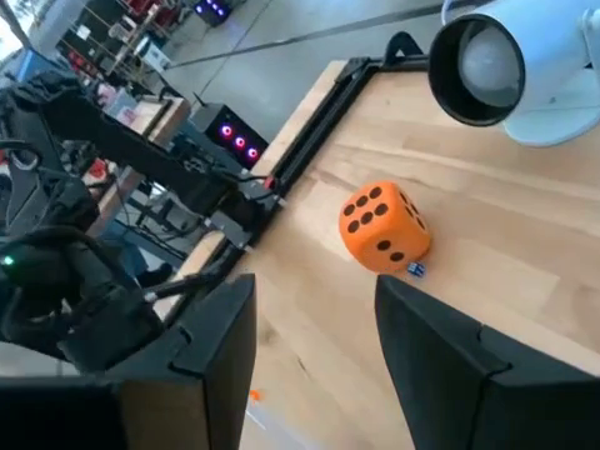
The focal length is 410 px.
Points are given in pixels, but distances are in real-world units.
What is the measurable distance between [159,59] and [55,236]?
5.937m

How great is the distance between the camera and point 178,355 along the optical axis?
6.3 cm

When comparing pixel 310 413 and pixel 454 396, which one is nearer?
pixel 454 396

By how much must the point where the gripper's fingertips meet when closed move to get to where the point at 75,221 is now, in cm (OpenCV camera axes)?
(-19.2, -2.1, 21.8)

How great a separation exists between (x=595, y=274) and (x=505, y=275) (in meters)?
0.073

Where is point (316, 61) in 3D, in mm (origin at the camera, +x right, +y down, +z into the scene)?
(131, -1294, 3213)

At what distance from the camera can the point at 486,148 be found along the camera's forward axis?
0.509m

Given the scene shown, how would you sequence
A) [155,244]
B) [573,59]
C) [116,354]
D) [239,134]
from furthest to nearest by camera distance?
[239,134] → [155,244] → [573,59] → [116,354]

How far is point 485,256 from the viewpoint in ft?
1.424

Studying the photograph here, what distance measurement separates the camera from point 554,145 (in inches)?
17.58

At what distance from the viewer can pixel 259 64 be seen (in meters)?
4.192

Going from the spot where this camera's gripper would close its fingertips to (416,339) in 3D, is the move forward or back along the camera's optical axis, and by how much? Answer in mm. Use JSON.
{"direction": "back", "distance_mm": 27}

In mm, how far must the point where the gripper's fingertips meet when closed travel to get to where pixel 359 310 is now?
417

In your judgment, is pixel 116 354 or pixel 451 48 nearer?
pixel 116 354

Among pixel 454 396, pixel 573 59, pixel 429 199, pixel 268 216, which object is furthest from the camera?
pixel 268 216

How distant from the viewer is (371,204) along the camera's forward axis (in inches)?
18.56

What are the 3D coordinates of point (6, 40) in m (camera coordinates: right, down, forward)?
(-3.038, -1.911, 4.034)

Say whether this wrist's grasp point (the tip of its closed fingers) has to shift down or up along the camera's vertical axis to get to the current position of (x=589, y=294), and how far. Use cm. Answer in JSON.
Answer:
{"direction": "down", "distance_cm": 4.1}

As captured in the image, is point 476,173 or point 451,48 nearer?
point 451,48

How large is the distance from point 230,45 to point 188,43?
1322 millimetres

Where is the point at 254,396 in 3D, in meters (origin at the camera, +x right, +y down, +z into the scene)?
(-0.063, 0.237, 0.556)

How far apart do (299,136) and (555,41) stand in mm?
508

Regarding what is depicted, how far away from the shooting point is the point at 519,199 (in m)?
0.442

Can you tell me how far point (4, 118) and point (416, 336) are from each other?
1.658 ft

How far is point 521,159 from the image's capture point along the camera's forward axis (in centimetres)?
46.6

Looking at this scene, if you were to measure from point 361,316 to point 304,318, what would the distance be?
99 millimetres

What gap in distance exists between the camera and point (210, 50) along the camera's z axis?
5.399m
